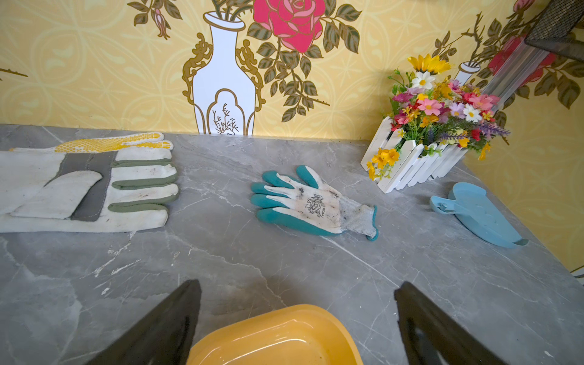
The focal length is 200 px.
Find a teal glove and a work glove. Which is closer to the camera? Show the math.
Teal glove: at (307, 207), depth ≈ 35.0 cm
Work glove: at (67, 189), depth ≈ 28.8 cm
Compare the depths: 28.8 < 35.0
Closer to the camera: work glove
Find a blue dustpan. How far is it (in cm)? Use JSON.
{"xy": [469, 204], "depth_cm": 44.4}
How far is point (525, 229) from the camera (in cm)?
42.9
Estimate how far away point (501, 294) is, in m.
0.323
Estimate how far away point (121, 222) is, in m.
0.286
